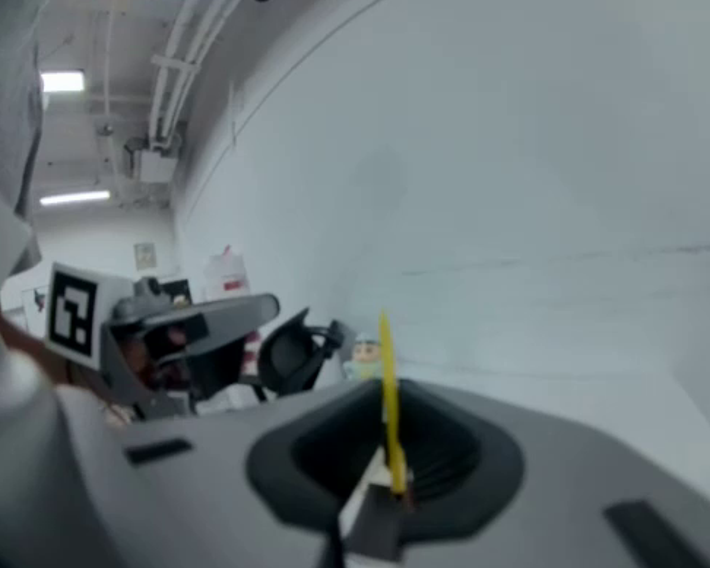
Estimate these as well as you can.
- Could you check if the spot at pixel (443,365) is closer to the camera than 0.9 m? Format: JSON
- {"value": true}
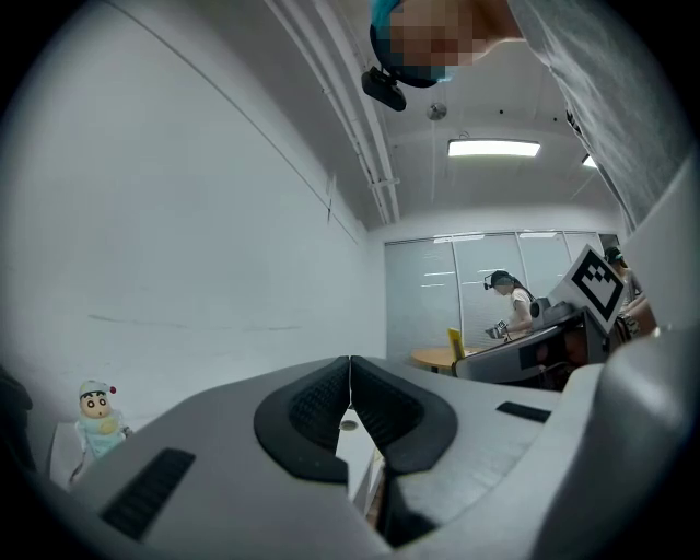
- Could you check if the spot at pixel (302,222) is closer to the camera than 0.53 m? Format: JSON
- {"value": false}
